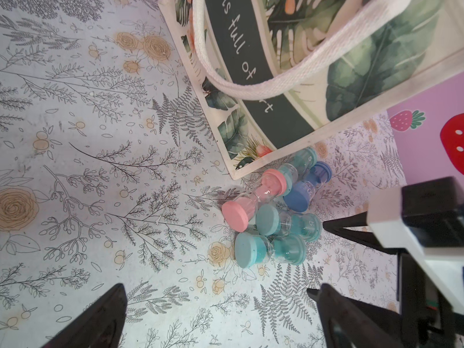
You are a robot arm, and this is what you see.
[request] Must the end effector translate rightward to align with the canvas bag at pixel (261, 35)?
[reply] yes
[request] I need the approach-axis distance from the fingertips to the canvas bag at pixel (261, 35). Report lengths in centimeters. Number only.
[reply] 17.6
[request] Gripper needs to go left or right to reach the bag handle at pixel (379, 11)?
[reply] right
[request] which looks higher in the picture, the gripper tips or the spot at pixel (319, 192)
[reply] the spot at pixel (319, 192)
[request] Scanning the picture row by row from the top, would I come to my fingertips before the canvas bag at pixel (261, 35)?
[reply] no
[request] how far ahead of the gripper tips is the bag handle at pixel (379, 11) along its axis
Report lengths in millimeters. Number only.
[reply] 82
